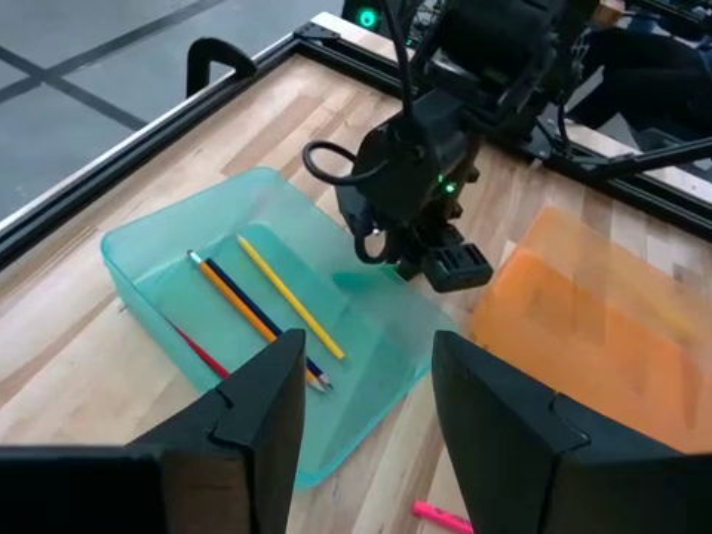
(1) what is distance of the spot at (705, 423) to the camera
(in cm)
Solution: 49.8cm.
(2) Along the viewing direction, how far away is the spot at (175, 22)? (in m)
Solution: 2.446m.
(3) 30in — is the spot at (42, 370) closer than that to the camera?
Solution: Yes.
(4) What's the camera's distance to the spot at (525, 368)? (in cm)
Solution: 47.3cm.
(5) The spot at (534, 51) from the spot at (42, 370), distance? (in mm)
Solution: 425mm.
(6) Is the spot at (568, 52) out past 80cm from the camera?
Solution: No.
